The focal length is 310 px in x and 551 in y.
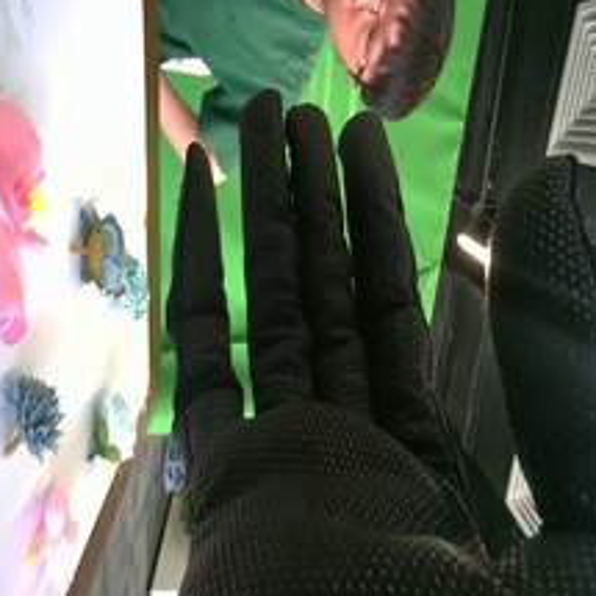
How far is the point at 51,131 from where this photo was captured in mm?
224

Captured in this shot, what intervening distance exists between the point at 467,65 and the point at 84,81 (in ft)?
5.83

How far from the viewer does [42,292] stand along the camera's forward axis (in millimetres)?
224

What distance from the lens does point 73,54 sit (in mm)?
245

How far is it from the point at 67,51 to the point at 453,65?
173.5 cm

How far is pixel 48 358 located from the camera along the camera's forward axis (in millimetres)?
234

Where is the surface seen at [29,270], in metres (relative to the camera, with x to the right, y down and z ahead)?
(-0.178, -0.010, 0.210)

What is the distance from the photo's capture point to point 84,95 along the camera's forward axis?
262mm

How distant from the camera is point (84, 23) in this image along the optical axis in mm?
257

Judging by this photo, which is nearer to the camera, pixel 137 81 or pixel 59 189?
pixel 59 189

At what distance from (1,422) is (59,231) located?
0.275 ft

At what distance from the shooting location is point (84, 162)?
267 millimetres

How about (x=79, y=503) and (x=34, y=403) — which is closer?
(x=34, y=403)

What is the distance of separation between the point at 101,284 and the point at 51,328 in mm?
44

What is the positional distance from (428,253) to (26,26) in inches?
71.26

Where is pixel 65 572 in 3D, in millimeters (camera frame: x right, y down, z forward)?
(-197, 131, 267)

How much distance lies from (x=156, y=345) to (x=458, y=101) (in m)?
1.65

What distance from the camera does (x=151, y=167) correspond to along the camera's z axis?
41.5 centimetres

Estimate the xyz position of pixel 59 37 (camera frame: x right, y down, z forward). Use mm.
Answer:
(-173, -106, 229)

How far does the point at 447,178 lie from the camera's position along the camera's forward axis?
1673 millimetres

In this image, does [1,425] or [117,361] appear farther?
[117,361]
